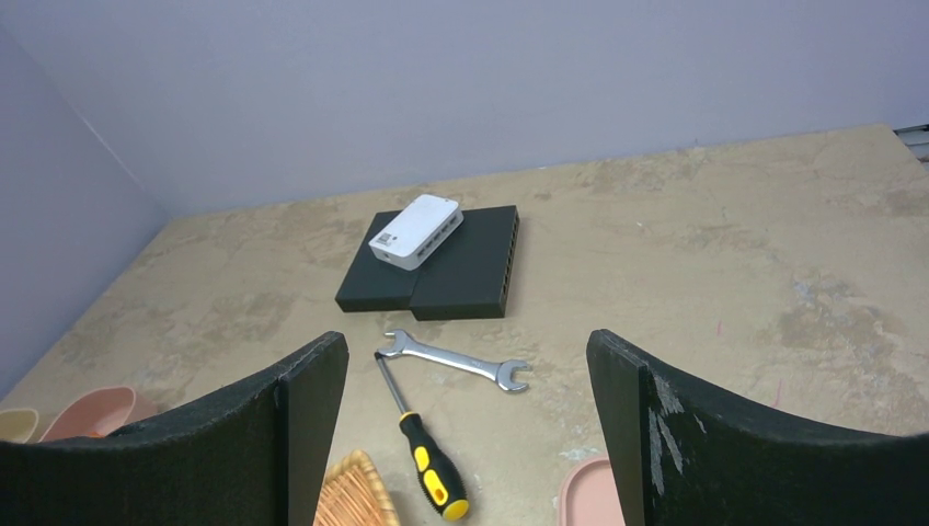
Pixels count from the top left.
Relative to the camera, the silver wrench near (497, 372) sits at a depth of 44.5 centimeters.
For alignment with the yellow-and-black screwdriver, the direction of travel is left.
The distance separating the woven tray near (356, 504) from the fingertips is 28.3 centimeters.
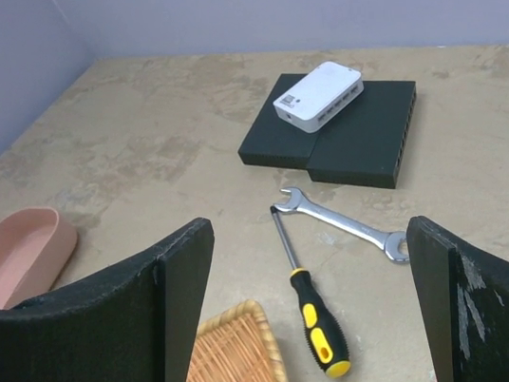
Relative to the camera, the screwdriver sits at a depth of 33.9 centimeters.
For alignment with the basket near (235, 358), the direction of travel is left.
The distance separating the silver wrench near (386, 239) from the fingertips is 27.5 centimeters.
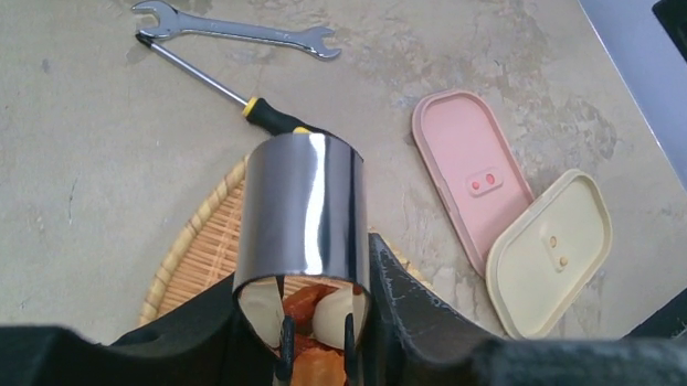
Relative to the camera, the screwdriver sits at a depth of 36.2 centimeters.
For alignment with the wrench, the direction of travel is left.
